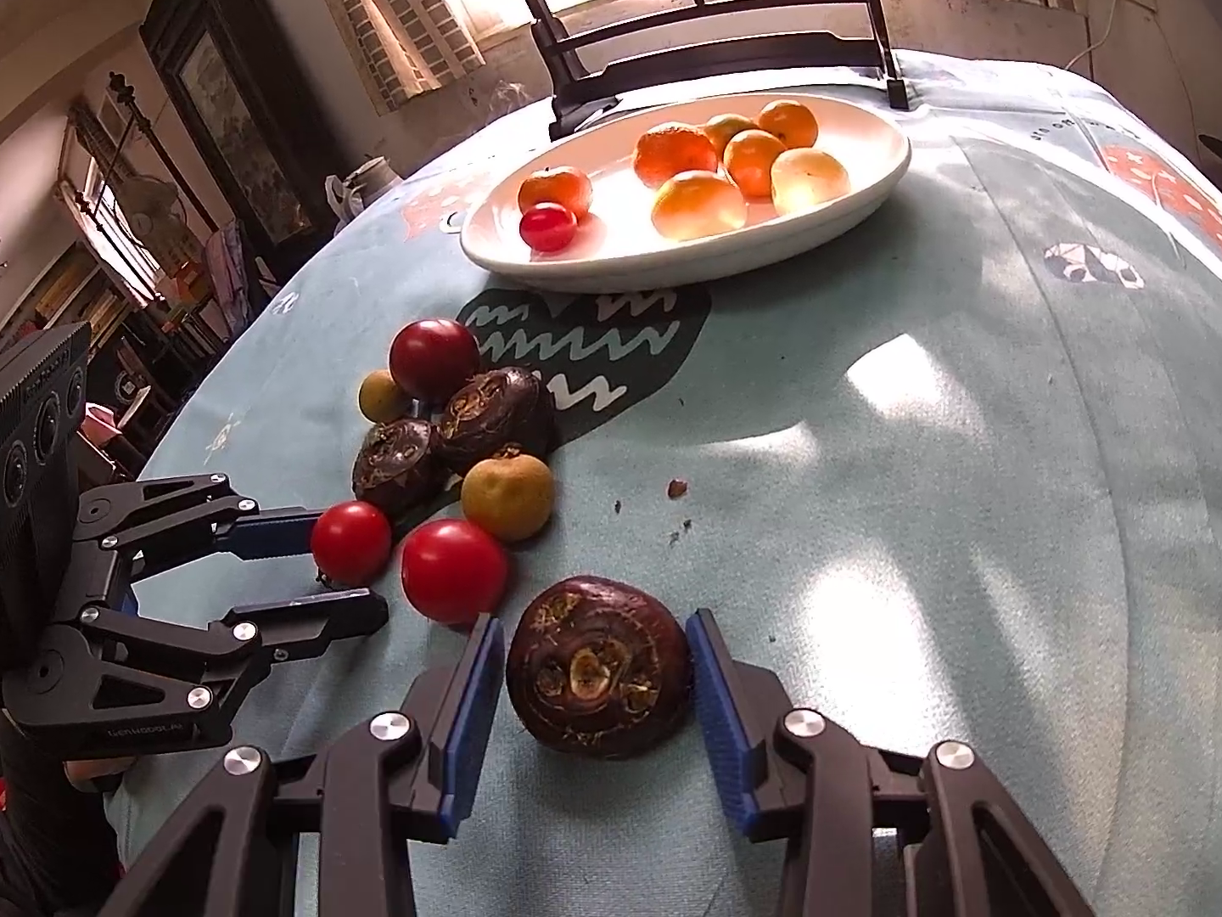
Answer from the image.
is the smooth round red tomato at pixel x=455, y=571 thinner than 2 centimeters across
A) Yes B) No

B

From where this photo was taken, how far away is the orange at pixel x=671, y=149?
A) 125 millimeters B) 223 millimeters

B

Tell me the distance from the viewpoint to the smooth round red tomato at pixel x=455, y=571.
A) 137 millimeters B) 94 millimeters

A

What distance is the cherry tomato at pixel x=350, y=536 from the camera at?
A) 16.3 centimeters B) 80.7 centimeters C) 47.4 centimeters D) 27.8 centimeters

A

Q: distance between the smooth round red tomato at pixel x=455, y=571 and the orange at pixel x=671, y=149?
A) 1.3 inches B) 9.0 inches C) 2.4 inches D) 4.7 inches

B

